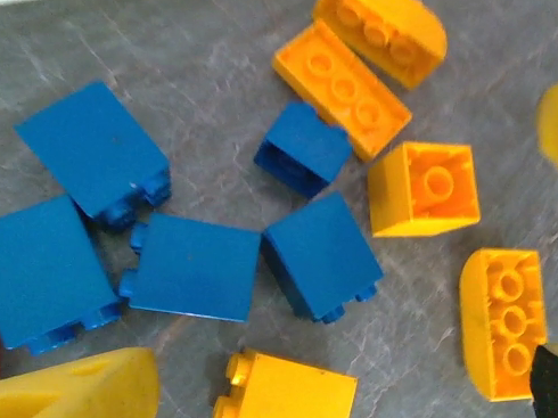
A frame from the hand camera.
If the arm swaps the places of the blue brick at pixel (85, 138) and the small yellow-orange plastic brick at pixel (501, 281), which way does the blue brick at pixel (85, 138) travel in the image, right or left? right
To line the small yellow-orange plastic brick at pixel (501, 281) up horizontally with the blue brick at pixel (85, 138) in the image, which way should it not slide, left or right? right
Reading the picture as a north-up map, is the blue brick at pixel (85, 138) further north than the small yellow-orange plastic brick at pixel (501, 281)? yes
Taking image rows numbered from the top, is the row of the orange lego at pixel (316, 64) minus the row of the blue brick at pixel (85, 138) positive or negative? negative
